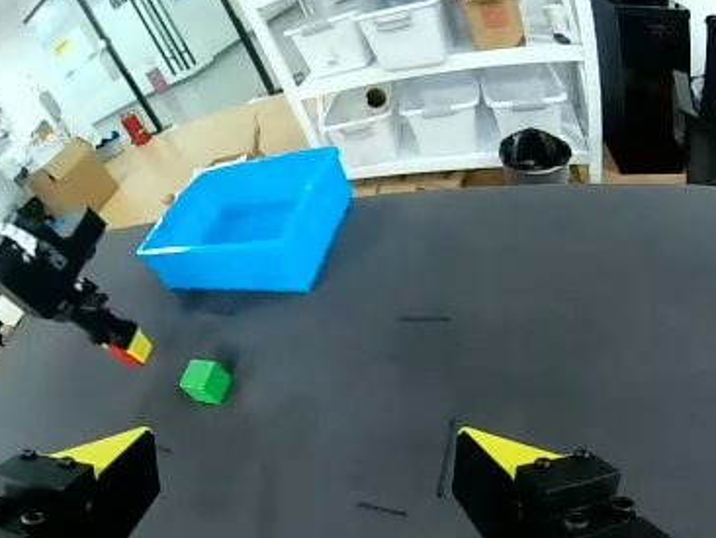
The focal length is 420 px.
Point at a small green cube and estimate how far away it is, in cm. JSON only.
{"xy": [204, 380], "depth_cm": 35.1}
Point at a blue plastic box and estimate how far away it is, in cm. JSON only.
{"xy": [253, 225], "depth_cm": 54.6}
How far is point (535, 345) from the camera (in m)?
0.281
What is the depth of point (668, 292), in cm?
25.0
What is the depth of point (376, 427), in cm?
29.1
